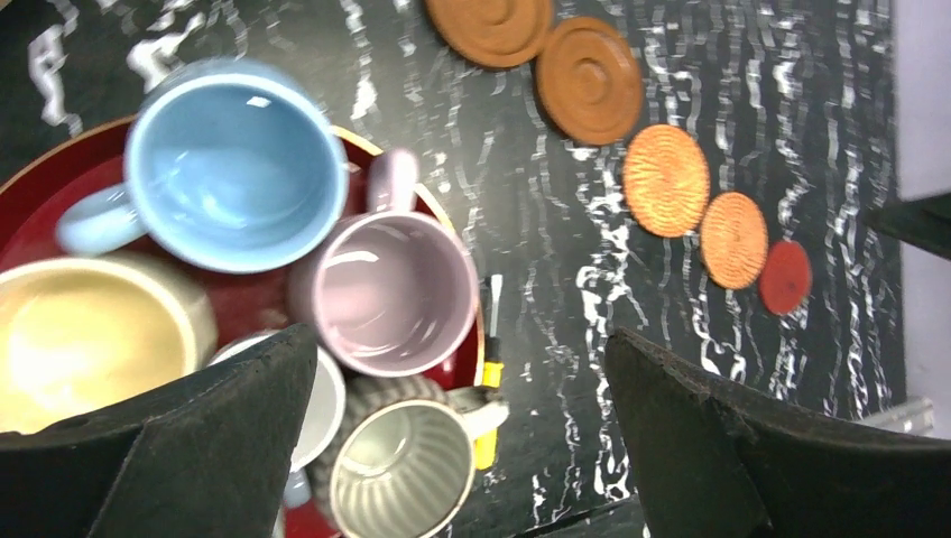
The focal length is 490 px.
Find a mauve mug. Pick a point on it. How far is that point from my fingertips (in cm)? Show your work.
Where the fingertips would meet: pixel (459, 331), depth ≈ 14.9 cm
Mauve mug: pixel (385, 285), depth ≈ 31.4 cm
Forward = object depth - fingertip depth = 31.4 - 14.9 = 16.5 cm
Right of the fingertips ≈ -5.0 cm
Down from the fingertips ≈ -1.0 cm
Total distance = √(forward² + right² + down²) = √(16.5² + (-5.0)² + (-1.0)²) = 17.3 cm
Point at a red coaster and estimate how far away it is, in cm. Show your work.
Position in the image: (784, 279)
Edges: (785, 241), (785, 314)
Apparent span = 314 - 241 = 73 px
Actual span ≈ 8.2 cm
Distance = focal length × actual span / apparent span = 490 × 8.2 / 73 = 55.0 cm
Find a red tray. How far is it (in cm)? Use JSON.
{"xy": [81, 167], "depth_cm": 26.6}
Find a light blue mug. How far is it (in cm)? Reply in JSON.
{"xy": [232, 189], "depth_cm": 29.2}
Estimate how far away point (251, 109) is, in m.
0.245
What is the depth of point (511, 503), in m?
0.393
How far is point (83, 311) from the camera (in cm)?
26.4
